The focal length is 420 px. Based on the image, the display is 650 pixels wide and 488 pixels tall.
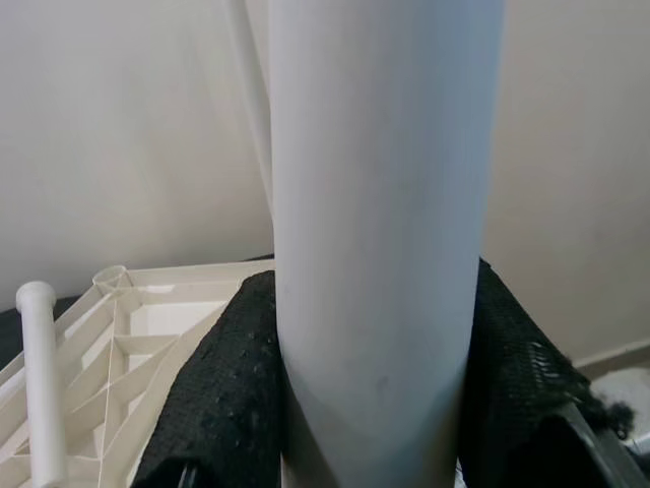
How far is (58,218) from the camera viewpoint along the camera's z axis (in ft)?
2.17

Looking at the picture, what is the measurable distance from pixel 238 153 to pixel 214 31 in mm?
183

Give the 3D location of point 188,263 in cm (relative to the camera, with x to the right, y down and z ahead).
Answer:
(-24.9, 4.1, 74.7)

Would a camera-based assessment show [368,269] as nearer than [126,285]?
Yes

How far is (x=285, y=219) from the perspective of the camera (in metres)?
0.06

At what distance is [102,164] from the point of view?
64.3 cm

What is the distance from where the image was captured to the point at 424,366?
0.192 feet

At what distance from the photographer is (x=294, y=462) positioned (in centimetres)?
6.9

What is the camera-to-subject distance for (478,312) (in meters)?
0.07

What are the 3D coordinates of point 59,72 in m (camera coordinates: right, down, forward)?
(-0.376, -0.238, 0.581)

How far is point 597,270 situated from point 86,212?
0.98 metres

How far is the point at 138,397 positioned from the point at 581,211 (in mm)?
823

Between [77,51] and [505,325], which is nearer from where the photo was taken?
[505,325]

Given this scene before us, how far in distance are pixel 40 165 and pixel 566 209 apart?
924 millimetres

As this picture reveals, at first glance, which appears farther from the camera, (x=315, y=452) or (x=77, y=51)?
(x=77, y=51)

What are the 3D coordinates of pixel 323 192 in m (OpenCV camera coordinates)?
(0.000, -0.007, 0.055)

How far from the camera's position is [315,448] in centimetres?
6.5

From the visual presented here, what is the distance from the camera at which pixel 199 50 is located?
0.61 meters

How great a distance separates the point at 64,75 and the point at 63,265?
0.31m

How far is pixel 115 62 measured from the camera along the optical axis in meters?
0.59

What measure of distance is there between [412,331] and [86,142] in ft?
2.30
